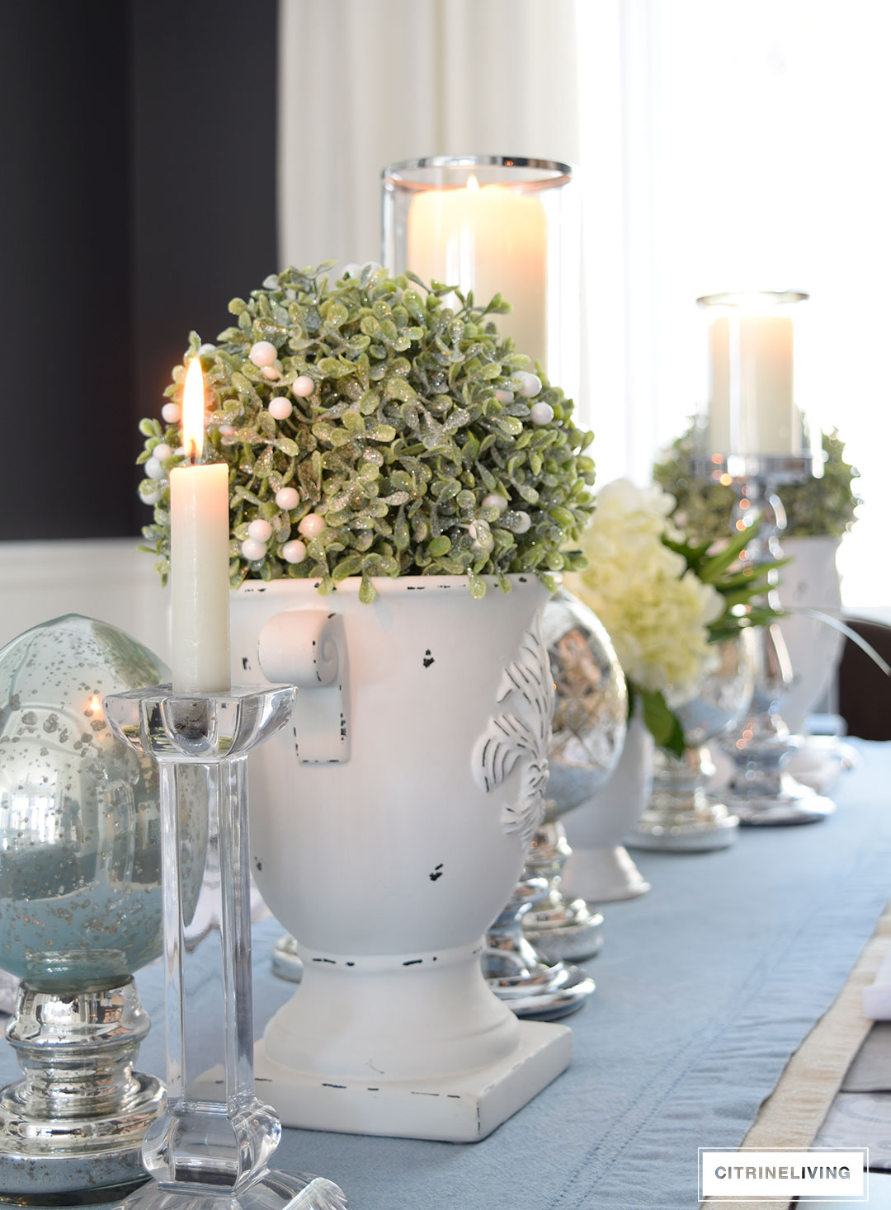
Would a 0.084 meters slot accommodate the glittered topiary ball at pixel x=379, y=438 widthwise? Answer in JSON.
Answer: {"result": false}
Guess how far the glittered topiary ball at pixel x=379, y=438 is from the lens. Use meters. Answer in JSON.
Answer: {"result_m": 0.849}
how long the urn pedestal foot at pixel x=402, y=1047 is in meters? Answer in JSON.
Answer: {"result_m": 0.157}
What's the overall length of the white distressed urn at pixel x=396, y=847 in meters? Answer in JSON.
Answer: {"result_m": 0.237}
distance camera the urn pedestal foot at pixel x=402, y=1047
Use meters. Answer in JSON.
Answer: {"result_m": 0.876}
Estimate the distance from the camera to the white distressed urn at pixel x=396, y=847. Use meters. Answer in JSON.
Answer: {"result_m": 0.860}
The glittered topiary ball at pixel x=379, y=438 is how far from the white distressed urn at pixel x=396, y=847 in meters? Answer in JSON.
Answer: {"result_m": 0.174}
